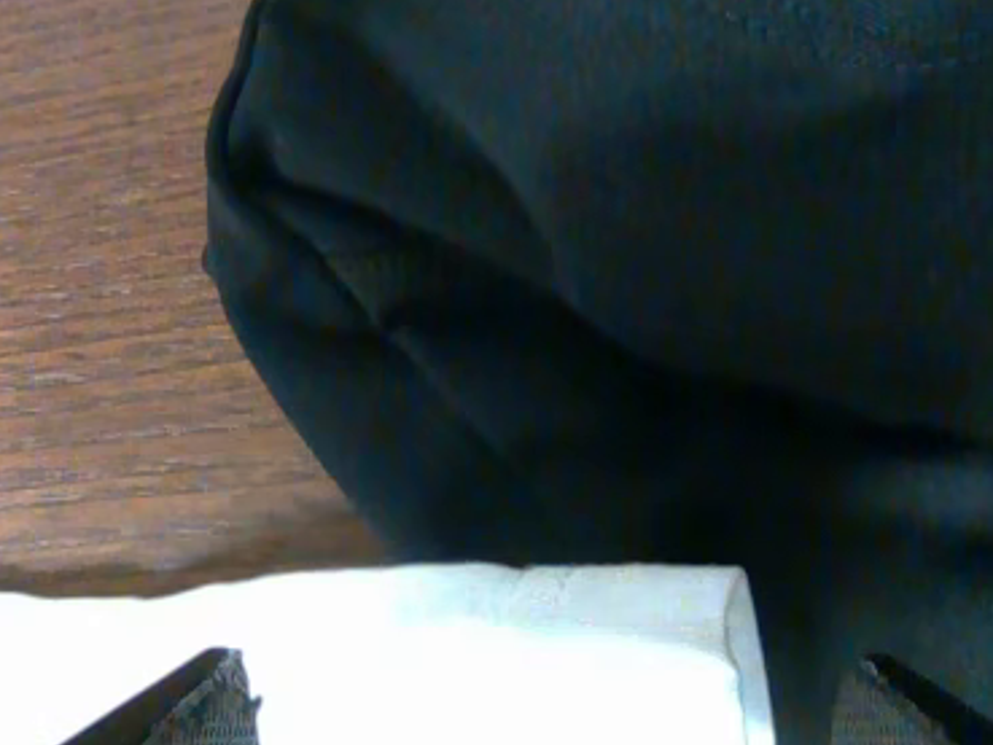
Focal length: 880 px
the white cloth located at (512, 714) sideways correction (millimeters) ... left by 4
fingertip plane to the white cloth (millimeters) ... 15
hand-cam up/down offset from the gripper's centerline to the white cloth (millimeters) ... down by 18
